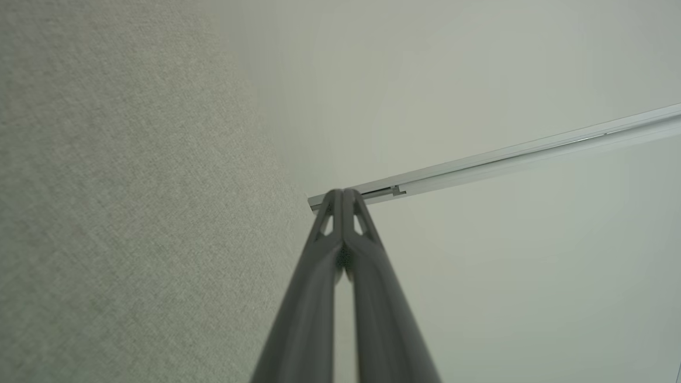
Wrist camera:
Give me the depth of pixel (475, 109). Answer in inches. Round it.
around 25 inches
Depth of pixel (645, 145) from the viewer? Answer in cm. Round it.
around 62 centimeters
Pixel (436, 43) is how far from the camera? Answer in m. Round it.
around 0.59 meters
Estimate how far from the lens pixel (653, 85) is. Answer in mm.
around 561 millimeters
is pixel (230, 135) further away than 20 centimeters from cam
yep
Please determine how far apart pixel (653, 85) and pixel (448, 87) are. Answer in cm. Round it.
around 44 centimeters
